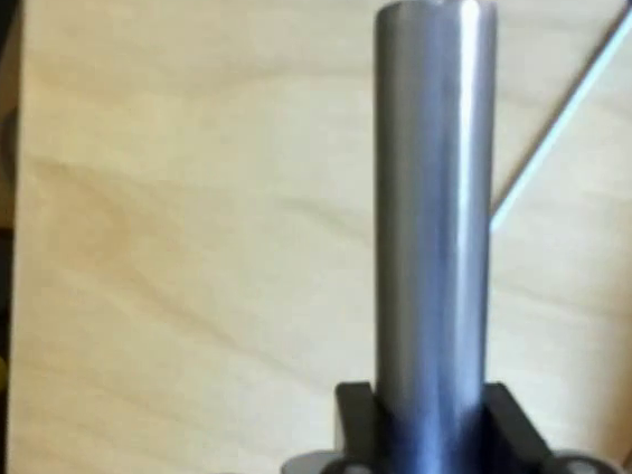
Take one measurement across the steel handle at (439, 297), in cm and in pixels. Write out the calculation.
True size ≈ 2.0 cm
Edges: (376, 297), (487, 297)
Size in pixels = 487 − 376 = 111 px
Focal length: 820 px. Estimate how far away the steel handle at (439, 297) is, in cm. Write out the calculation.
Depth = focal length × true size ÷ size in pixels = 820 × 2.0 ÷ 111 = 14.8 cm
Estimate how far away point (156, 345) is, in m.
0.251
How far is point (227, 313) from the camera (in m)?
0.245
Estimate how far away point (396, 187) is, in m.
0.144
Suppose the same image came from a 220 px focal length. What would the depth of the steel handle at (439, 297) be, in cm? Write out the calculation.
Depth = focal length × true size ÷ size in pixels = 220 × 2.0 ÷ 111 = 4.0 cm
